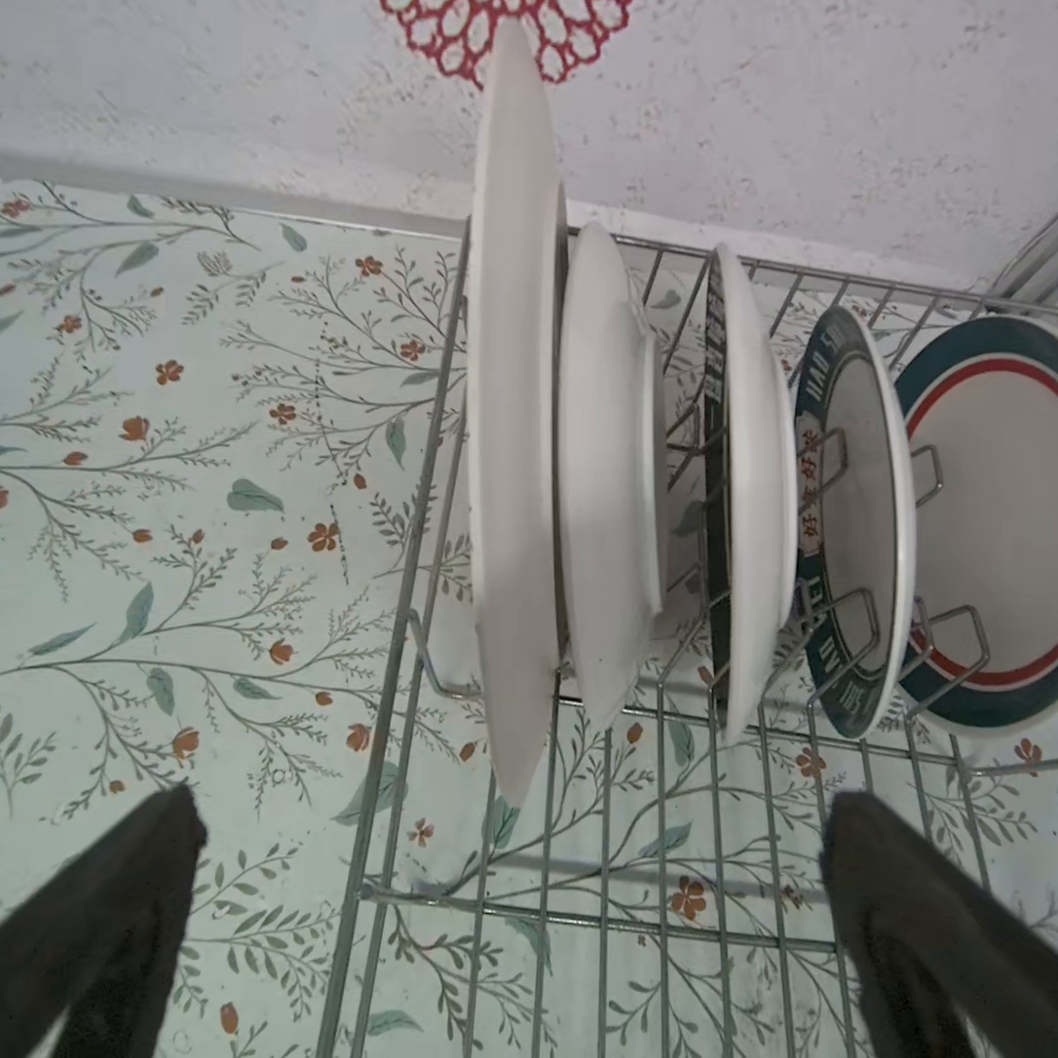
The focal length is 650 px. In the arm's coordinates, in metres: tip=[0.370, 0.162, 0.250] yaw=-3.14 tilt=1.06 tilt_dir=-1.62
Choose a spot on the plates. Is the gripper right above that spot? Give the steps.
Plates: pixel (1026, 538)
Spot straight below the gripper: (472, 901)
Error right in the picture ≈ 0.234 m
Error up in the picture ≈ 0.127 m
Picture right, in the arm's axes = (cos(yaw), sin(yaw)) = (cos(-3.14), sin(-3.14)) = (-1.000, -0.002)
Picture up, in the arm's axes = (-sin(yaw), cos(yaw)) = (0.002, -1.000)
Move = error right × picture right + error up × picture up = 0.234 × (-1.000, -0.002) + 0.127 × (0.002, -1.000) = (-0.234, -0.127) m
Goal = tip + move = (0.370, 0.162) + (-0.234, -0.127) = (0.136, 0.035) m
Distance to move = √((-0.234)² + (-0.127)²) = 0.266 m
Lined up (within 0.02 m)? 0.266 ≥ 0.02, so no
